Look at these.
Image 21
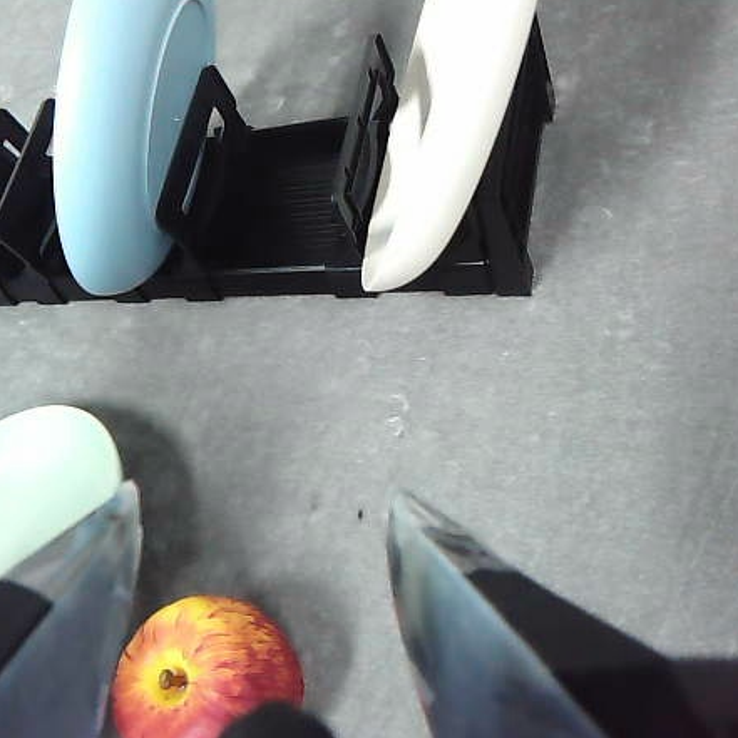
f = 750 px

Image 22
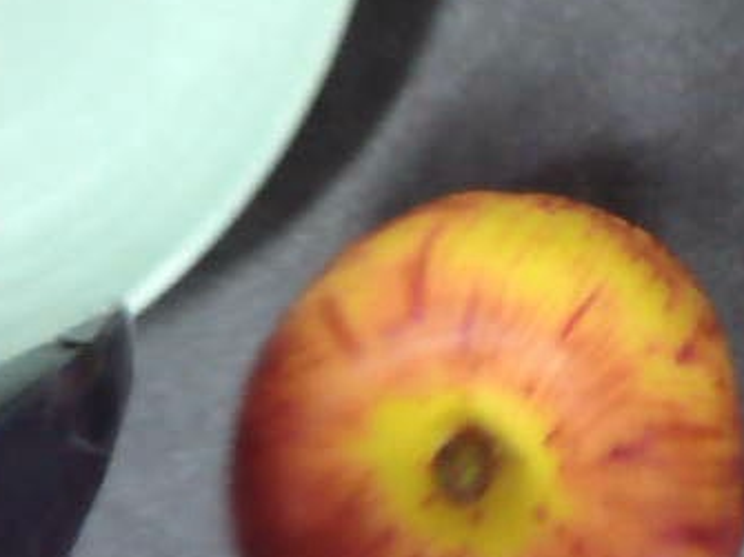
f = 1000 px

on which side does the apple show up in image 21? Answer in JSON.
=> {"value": "left"}
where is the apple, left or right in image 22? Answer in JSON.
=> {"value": "right"}
